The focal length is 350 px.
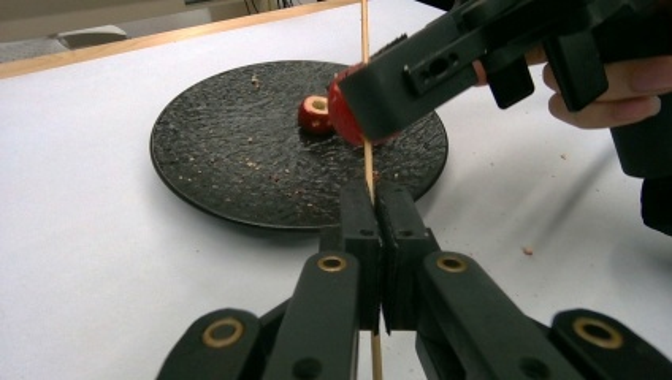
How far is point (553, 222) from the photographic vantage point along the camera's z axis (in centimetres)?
22.5

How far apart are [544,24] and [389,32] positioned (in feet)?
1.347

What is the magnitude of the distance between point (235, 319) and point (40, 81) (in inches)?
15.09

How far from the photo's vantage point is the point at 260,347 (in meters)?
0.058

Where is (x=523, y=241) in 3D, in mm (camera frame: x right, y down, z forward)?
(116, 32, 212)

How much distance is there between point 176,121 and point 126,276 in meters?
0.116

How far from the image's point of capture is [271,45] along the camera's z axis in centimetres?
40.7

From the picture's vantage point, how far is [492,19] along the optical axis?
0.307 feet

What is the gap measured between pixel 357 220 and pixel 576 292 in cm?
16.9

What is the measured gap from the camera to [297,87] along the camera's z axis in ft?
1.009

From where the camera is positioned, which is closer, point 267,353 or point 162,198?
point 267,353

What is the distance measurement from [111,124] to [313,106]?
0.537ft

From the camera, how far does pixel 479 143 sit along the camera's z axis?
11.34 inches

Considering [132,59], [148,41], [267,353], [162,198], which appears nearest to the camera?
[267,353]

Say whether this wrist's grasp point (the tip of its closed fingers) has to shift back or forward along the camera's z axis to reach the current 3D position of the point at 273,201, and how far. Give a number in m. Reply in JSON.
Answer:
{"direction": "forward", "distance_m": 0.090}

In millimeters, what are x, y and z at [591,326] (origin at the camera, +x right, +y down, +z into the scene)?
(42, 23, 57)

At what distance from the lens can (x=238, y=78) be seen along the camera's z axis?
0.301m

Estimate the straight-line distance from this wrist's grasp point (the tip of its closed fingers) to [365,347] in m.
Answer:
0.082

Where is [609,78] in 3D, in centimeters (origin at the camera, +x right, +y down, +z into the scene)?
(11.0, -4.5, 13.7)

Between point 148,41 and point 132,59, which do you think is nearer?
point 132,59

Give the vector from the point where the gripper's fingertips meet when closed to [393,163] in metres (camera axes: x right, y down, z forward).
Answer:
(0.030, -0.026, 0.125)

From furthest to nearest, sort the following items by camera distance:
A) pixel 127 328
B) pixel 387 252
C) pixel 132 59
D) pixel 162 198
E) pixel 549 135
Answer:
1. pixel 132 59
2. pixel 549 135
3. pixel 162 198
4. pixel 127 328
5. pixel 387 252

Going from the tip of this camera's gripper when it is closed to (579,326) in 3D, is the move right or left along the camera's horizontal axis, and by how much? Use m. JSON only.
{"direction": "right", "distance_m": 0.030}

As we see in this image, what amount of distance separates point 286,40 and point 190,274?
33.2 cm

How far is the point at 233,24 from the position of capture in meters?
0.452

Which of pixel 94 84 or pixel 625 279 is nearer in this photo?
pixel 625 279

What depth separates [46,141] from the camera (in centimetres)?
25.4
